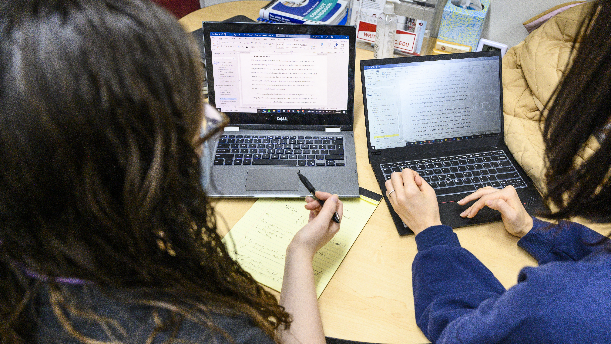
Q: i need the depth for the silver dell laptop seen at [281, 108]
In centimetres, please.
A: Around 104.5 cm.
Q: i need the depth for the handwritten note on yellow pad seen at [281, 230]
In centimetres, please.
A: Around 88.5 cm.
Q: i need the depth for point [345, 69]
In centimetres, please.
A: Around 101.7 cm.
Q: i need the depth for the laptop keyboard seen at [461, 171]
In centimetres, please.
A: Around 99.5 cm.
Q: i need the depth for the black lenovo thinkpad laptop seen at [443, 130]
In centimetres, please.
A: Around 102.9 cm.
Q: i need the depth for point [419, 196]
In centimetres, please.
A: Around 88.3 cm.
